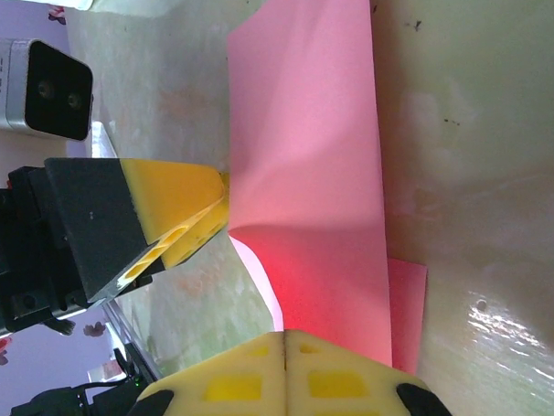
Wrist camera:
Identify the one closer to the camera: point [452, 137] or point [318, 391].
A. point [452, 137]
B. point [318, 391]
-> B
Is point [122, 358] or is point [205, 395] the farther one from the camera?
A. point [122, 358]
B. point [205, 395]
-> A
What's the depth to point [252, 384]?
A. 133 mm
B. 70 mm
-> B
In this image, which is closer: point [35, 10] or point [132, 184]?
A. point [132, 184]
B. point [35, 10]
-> A
